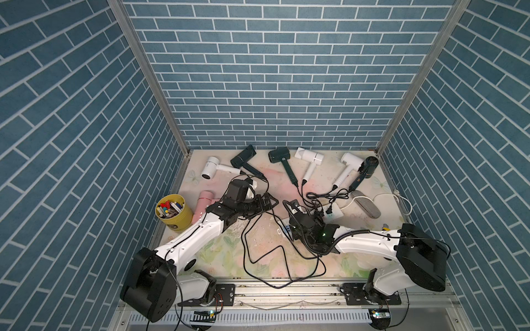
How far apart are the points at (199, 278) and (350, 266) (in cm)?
57.8
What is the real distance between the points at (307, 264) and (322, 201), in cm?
31.5
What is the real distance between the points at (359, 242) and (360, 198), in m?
0.490
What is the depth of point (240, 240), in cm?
88.7
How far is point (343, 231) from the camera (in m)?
0.593
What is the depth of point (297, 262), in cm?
83.3
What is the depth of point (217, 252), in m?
0.857
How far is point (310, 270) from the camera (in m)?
0.814
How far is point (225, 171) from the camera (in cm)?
110.7
